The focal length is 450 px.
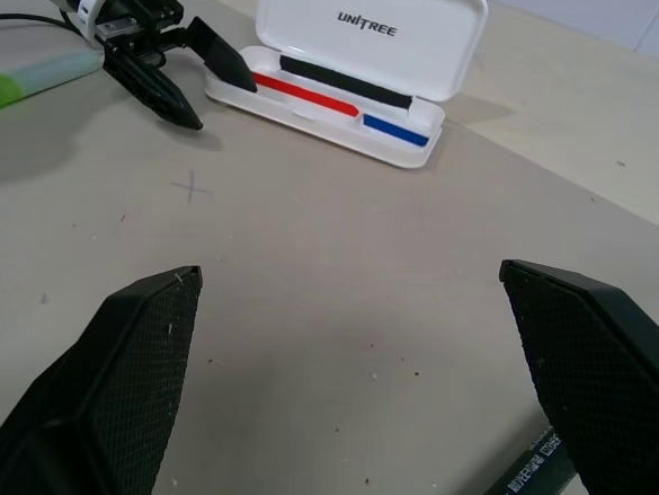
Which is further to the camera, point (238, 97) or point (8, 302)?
point (238, 97)

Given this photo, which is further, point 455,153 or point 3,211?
point 455,153

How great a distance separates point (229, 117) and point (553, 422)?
0.330m

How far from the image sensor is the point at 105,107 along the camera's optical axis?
1.128 ft

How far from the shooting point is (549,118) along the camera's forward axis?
0.433 metres

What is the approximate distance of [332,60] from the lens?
41.0 cm

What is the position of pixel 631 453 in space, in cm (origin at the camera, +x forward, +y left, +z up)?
(6.3, -4.2, -2.9)

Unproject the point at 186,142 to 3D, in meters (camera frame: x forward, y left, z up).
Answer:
(0.322, 0.105, 0.077)

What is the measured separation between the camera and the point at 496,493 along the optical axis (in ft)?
0.553

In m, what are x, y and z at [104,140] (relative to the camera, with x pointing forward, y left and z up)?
(0.314, 0.163, 0.078)

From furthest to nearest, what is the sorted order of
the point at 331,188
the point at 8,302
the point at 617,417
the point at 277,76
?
1. the point at 277,76
2. the point at 331,188
3. the point at 8,302
4. the point at 617,417

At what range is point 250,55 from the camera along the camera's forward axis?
16.10 inches

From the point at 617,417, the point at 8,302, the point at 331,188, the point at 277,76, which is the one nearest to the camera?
the point at 617,417

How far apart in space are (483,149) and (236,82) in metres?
0.213

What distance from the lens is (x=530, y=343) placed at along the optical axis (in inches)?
3.59

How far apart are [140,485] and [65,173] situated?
27.8 cm

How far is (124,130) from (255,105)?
10.2 centimetres

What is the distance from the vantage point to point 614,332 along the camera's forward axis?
0.220 ft

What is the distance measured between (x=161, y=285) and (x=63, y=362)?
0.074ft

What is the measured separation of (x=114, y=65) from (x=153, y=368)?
12.40 inches

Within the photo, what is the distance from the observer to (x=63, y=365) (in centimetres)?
6.0

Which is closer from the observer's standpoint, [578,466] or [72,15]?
[578,466]

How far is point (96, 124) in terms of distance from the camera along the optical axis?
1.071 ft
